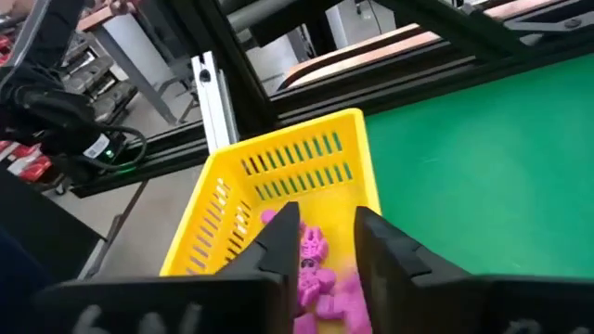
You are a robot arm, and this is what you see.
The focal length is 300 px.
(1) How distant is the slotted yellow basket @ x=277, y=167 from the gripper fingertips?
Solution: 0.104 m.
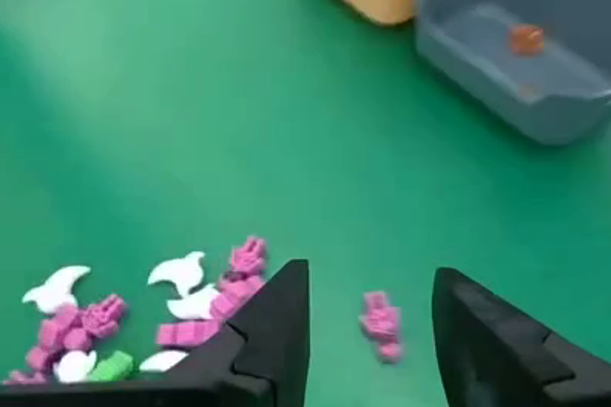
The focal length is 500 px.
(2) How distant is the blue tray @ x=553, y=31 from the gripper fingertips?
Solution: 0.313 m.
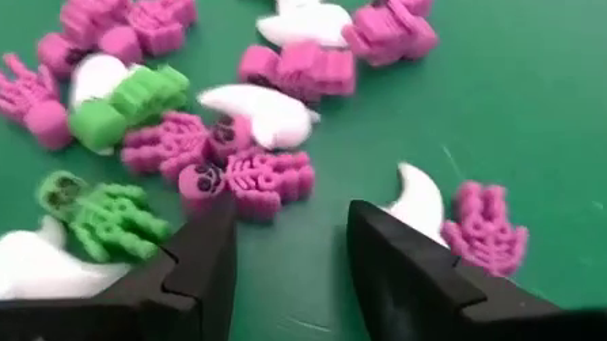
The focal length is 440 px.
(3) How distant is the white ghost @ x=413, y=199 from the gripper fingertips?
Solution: 0.031 m.
